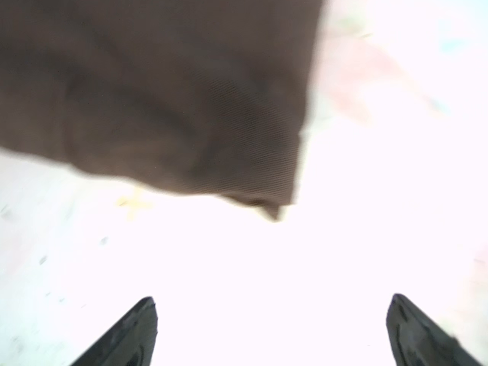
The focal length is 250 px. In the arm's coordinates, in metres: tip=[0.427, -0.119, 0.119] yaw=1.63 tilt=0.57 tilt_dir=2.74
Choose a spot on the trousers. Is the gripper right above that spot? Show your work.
Trousers: pixel (132, 47)
Going straight down, the gripper lands at: (229, 232)
Error right in the image ≈ -0.062 m
Error up in the image ≈ 0.114 m
Image right, in the arm's axes = (cos(yaw), sin(yaw)) = (cos(1.63), sin(1.63)) = (-0.059, 0.998)
Image up, in the arm's axes = (-sin(yaw), cos(yaw)) = (-0.998, -0.059)
Move = error right × image right + error up × image up = -0.062 × (-0.059, 0.998) + 0.114 × (-0.998, -0.059) = (-0.110, -0.069) m
Target = tip + move = (0.427, -0.119) + (-0.110, -0.069) = (0.317, -0.188) m
Length of the move = √((-0.110)² + (-0.069)²) = 0.130 m
Lined up (within 0.02 m)? 0.130 ≥ 0.02, so no
